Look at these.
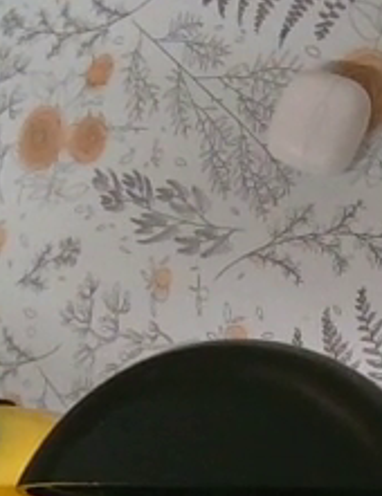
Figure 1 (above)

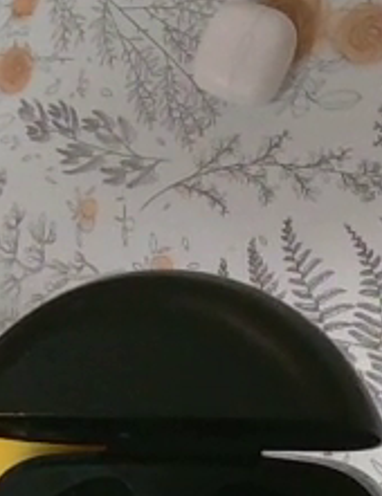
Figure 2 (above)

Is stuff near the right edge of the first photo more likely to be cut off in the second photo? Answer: no
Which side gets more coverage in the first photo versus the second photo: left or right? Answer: left
